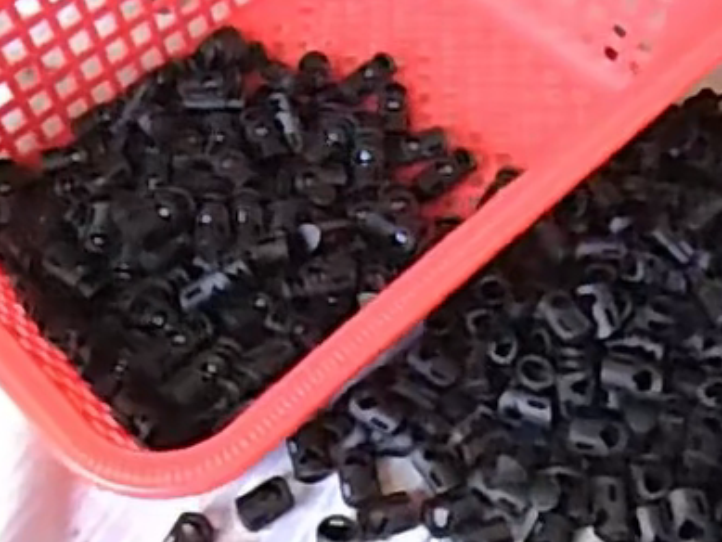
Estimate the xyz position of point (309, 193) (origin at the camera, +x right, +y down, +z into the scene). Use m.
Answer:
(-0.020, -0.029, 0.437)

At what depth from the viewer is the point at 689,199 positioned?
43.2 centimetres

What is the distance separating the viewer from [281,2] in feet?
1.70

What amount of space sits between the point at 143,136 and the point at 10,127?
5.5 centimetres

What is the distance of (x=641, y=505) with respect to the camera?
387 millimetres

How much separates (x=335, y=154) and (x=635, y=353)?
0.455ft

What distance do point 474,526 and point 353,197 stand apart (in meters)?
0.13

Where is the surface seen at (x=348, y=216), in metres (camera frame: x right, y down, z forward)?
(-0.005, -0.020, 0.427)

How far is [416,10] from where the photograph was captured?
51.8 cm

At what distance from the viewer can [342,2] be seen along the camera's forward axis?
52.1 centimetres

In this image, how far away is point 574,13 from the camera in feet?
1.60

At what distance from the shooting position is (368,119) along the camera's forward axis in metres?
0.47

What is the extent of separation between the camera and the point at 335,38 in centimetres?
51.1

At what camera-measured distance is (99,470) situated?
32.2 centimetres

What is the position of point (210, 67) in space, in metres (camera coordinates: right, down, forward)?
(-0.065, -0.087, 0.490)
